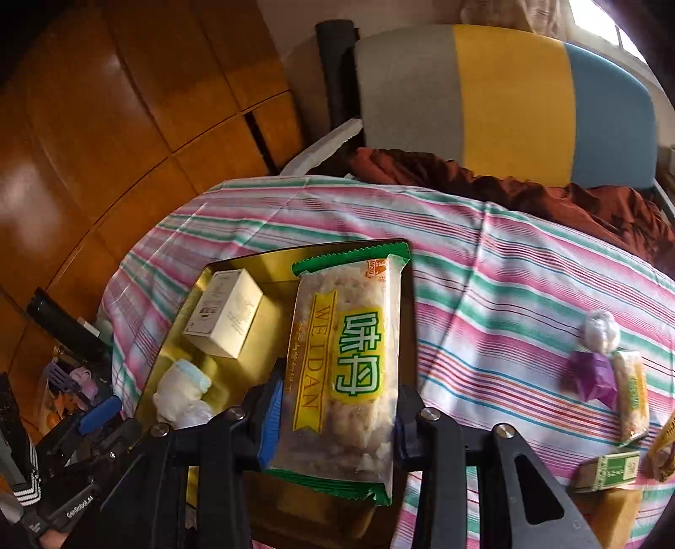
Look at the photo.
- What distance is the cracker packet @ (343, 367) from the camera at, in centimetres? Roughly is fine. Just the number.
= 9
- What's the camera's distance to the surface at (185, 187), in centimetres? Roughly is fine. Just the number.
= 82
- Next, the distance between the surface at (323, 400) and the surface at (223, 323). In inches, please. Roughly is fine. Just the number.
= 8
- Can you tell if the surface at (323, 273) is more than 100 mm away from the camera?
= Yep
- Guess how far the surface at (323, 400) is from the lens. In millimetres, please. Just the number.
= 89
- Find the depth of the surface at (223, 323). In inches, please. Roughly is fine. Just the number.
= 10
